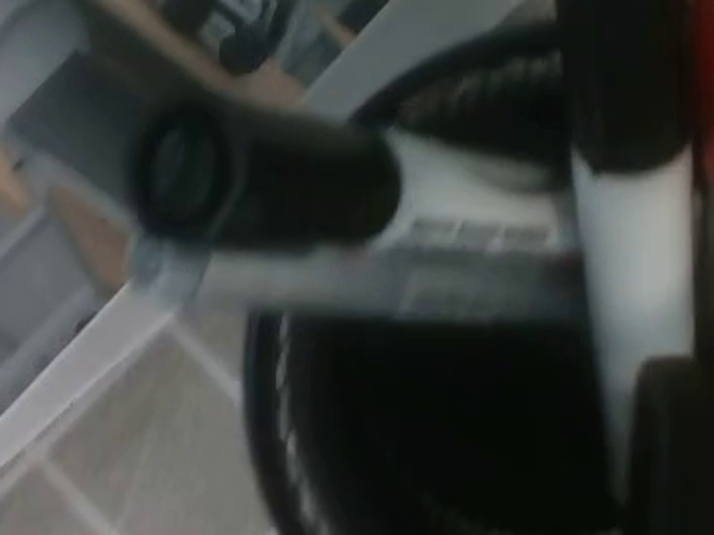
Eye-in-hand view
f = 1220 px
- camera to pixel (167, 256) distance pls
(Unit: m) Tell me briefly.
- Estimated at 0.137 m.
- What depth does the camera see pixel (581, 519) at (m)? Tell me briefly.
- The camera is 0.190 m from pixel (581, 519).
- Looking at this photo, what's the depth of pixel (5, 513) (m)? Tell me briefly.
- Close to 0.269 m.
- For this image, determine the depth of pixel (536, 124). (Unit: m) Tell me briefly.
- Looks like 0.174 m.
- Distance from pixel (390, 106) to pixel (536, 124) (m)? Tell me briefly.
- About 0.023 m, straight-line.
- Distance of pixel (390, 106) from the lens (m)? Tell me briefly.
- I'd say 0.165 m.
